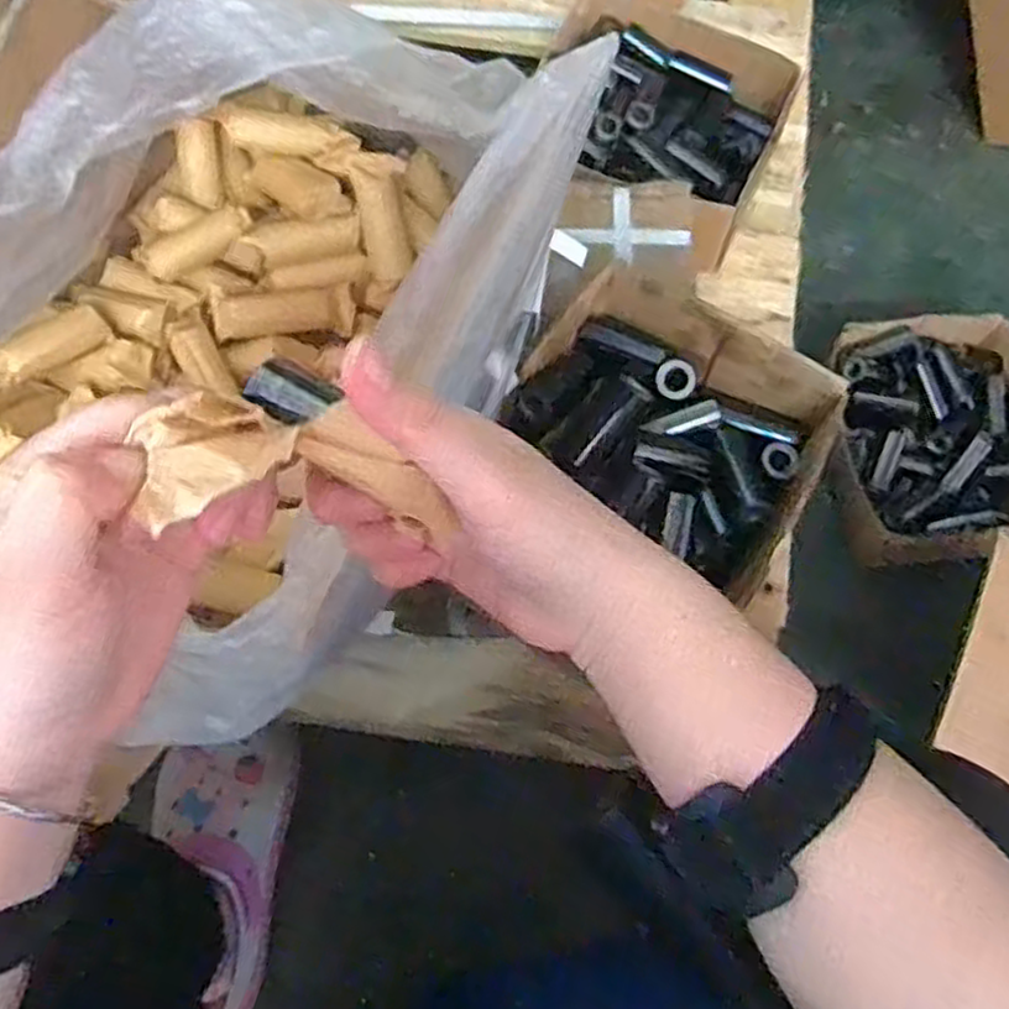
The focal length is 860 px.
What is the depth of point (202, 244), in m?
0.48
